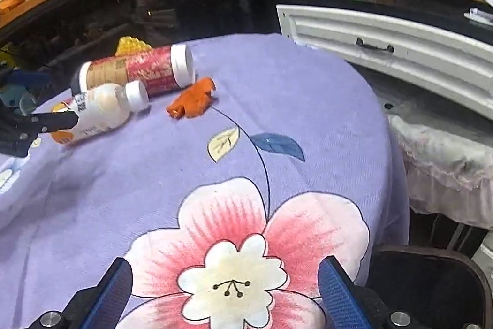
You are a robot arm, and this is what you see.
A vertical line starts at the photo's centre and slides sideways. To reach a side edge without ever crossing the small lined bin at (431, 284), which way should it slide, right or left?
Answer: left
To get the white juice bottle at (105, 108) centred in the shot as soon as possible, should the camera turn left or right?
Answer: left
